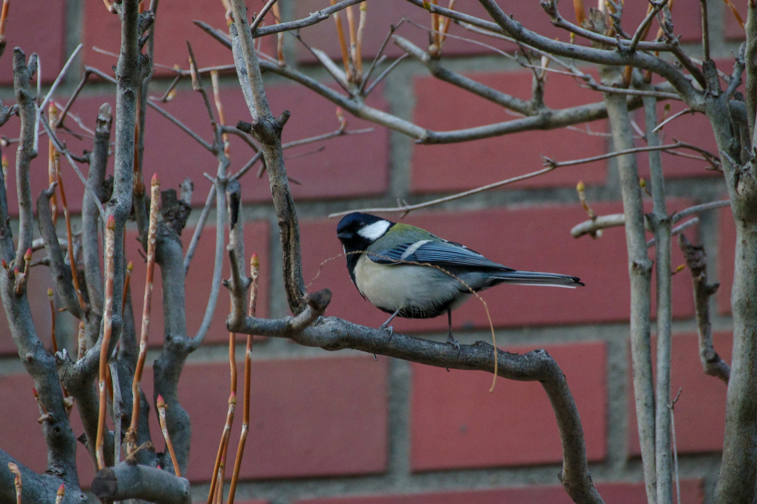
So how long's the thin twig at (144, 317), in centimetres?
15.4
